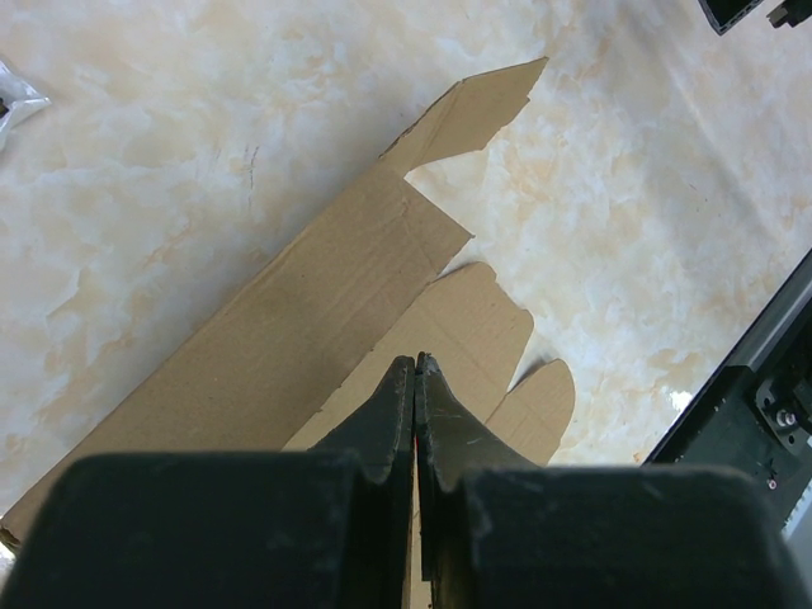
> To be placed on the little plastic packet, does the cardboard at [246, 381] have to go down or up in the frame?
Up
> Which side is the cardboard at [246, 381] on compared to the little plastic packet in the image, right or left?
Right
